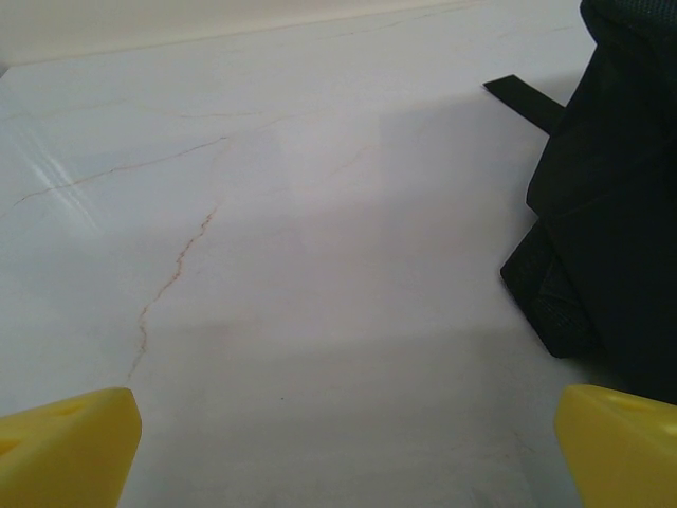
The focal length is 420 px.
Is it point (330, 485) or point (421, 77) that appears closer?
point (330, 485)

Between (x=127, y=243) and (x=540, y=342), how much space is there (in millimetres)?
200

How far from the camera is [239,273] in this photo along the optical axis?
196 millimetres

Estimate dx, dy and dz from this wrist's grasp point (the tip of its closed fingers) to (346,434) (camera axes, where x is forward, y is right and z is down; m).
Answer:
(0.053, 0.001, 0.030)

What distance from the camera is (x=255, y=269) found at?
0.645 ft

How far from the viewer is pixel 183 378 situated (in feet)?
0.54

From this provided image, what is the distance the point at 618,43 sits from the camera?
11.6cm

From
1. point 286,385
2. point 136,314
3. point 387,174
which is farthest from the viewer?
point 387,174

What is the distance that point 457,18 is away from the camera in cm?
34.6

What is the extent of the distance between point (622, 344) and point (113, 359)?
7.47 inches

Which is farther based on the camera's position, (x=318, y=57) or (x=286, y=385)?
(x=318, y=57)

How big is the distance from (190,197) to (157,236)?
31 millimetres

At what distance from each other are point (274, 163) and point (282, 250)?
0.221ft

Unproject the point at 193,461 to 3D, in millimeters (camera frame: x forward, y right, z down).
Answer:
(145, -51, 74)

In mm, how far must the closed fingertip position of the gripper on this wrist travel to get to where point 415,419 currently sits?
64

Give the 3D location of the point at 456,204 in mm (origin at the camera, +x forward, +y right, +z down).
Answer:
(210, 59, -24)

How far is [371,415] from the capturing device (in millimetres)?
149

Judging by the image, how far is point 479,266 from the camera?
0.18m

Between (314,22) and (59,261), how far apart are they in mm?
295

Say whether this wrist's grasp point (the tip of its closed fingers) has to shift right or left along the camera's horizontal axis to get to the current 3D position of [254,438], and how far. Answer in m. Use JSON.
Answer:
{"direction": "left", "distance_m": 0.032}

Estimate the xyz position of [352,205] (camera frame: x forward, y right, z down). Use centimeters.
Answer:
(21.7, 0.7, -2.4)

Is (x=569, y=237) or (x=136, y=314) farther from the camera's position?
(x=136, y=314)

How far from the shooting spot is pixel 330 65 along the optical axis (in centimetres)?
31.5

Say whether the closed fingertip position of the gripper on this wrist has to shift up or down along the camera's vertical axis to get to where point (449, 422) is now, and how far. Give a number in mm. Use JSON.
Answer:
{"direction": "down", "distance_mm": 25}

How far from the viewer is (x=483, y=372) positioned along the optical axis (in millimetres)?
155

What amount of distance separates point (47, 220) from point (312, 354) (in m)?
0.18

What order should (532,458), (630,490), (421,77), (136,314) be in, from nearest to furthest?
(630,490), (532,458), (136,314), (421,77)
